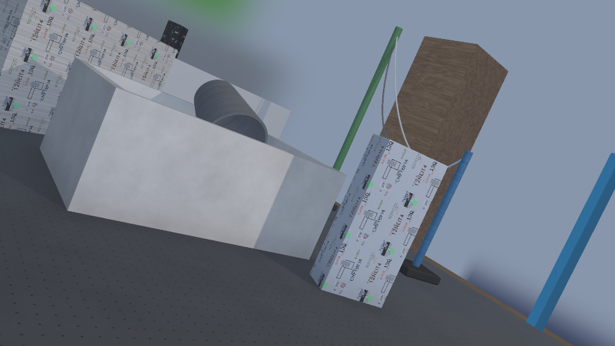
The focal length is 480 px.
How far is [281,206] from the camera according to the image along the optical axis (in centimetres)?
57.3

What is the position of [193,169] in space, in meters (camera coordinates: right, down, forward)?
(-0.117, -0.003, 0.493)

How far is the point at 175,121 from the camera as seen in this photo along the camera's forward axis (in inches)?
18.35

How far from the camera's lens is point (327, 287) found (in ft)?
1.734

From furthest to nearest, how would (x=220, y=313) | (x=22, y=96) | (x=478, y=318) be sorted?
(x=478, y=318) > (x=22, y=96) > (x=220, y=313)

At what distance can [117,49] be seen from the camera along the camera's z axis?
0.706 meters

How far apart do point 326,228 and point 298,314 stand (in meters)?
0.454

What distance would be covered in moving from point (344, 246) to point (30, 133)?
44.2 cm

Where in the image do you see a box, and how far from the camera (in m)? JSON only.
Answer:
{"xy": [377, 222], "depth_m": 0.529}

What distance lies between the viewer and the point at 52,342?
0.832 ft

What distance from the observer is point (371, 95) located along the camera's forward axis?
3.636ft

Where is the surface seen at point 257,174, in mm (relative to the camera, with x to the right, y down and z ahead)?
(-55, 1, 539)

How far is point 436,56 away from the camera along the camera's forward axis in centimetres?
258.4

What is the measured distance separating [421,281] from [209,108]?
17.95 inches

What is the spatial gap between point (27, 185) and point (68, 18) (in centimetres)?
27.1

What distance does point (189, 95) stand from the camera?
1.299 m

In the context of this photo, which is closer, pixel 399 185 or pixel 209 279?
pixel 209 279

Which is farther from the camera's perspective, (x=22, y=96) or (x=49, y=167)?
(x=22, y=96)
